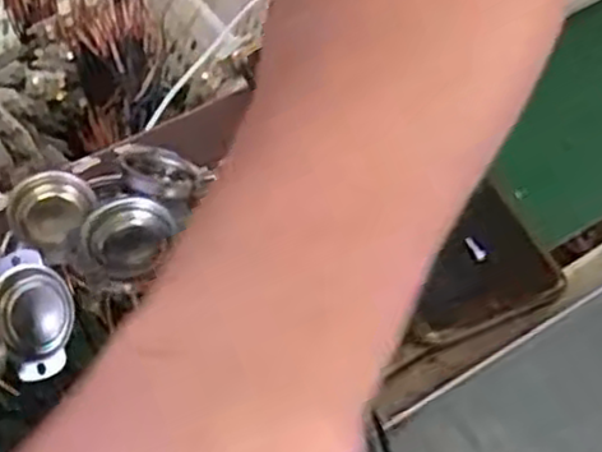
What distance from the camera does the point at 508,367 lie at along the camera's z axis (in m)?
0.358

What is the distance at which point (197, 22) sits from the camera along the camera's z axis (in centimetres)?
99.9

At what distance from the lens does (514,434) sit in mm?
344

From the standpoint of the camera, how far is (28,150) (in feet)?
2.965
